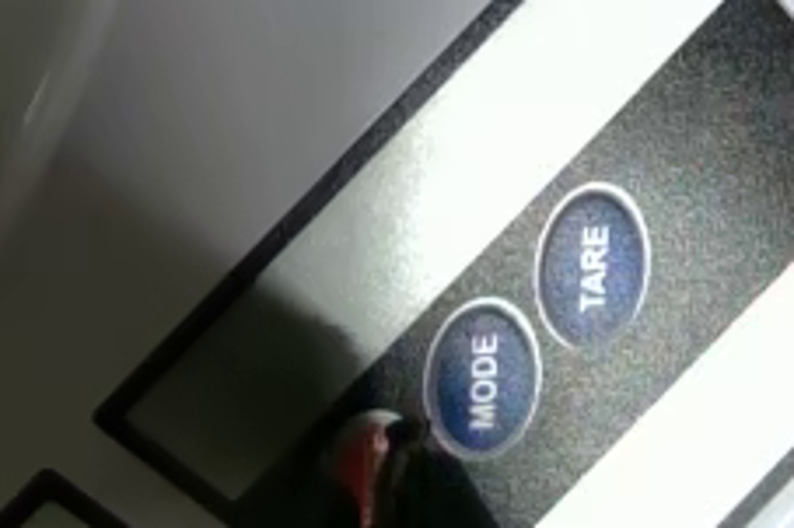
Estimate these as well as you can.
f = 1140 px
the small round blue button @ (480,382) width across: 11mm
